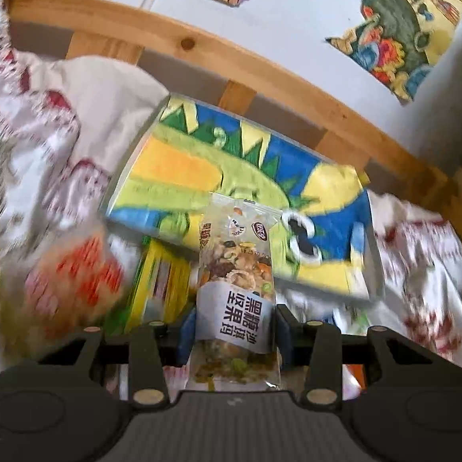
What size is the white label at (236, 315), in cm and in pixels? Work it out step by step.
Real size ≈ 3.5 cm
Edges: (198, 307), (270, 323)
Apparent size = √((270 - 198)² + (323 - 307)²) = 74 px
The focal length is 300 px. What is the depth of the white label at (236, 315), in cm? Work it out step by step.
Depth = focal length × real size / apparent size = 300 × 3.5 / 74 = 14.2 cm
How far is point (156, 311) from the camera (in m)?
0.210
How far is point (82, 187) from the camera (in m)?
0.290
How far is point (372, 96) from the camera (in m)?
0.490
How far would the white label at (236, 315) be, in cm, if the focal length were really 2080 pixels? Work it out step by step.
Depth = focal length × real size / apparent size = 2080 × 3.5 / 74 = 98.4 cm
